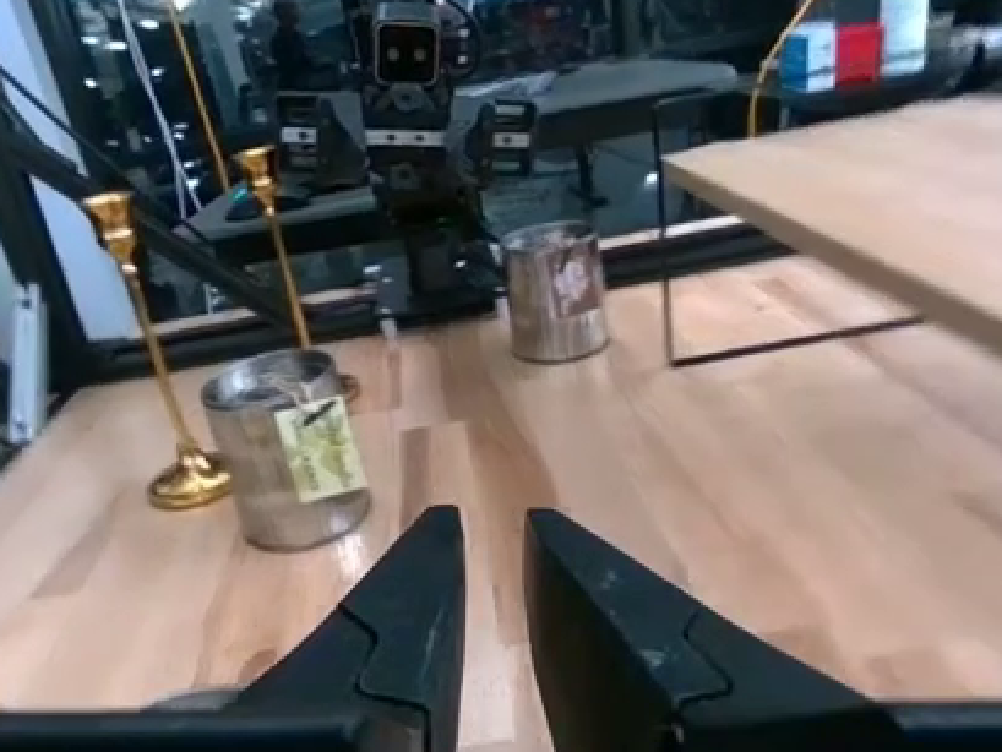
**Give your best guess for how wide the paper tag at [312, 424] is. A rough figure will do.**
Somewhere near 35 mm.

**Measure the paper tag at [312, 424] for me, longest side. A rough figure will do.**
50 mm end to end.

